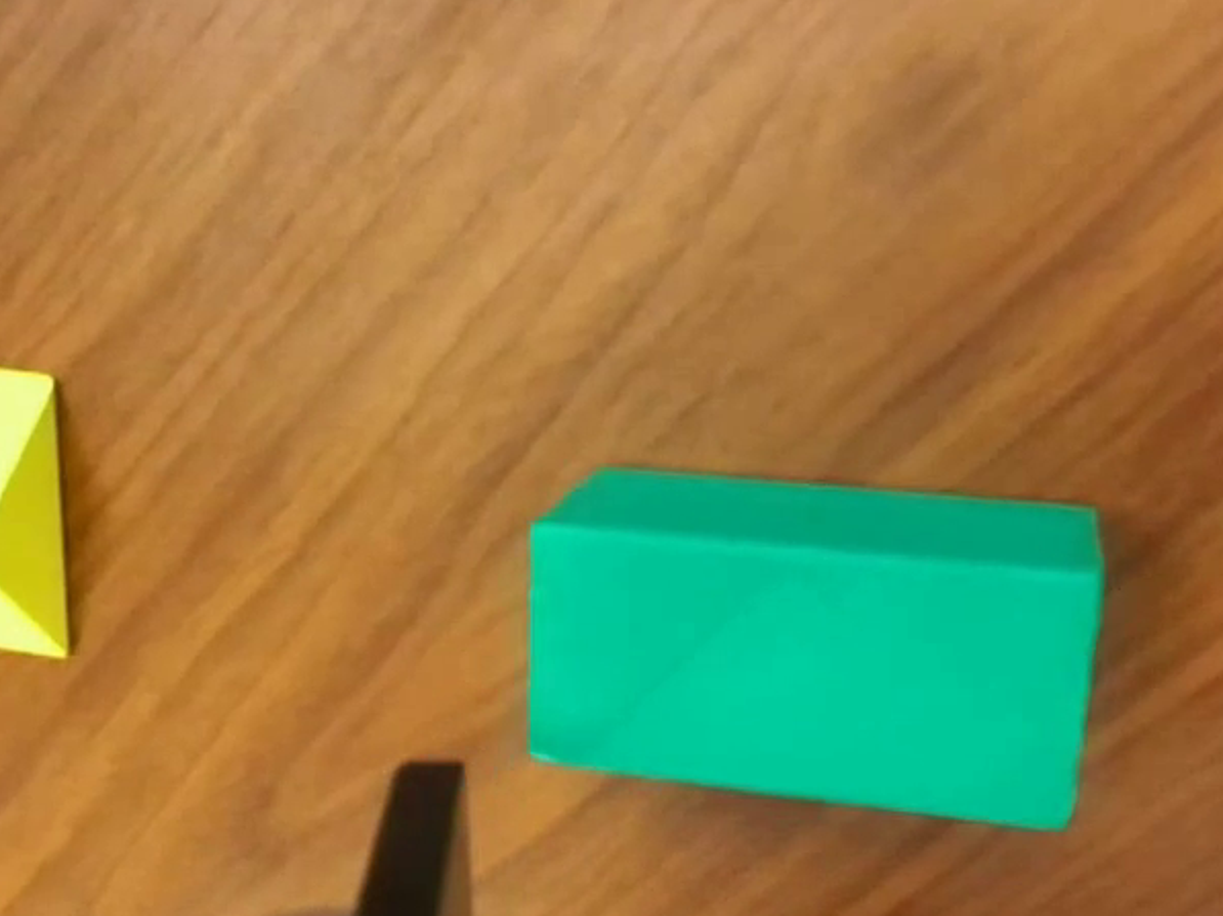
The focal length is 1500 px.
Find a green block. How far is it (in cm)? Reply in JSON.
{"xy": [806, 642], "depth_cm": 17.1}
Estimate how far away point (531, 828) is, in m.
0.222
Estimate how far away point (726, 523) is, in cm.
17.7
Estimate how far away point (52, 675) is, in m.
0.234
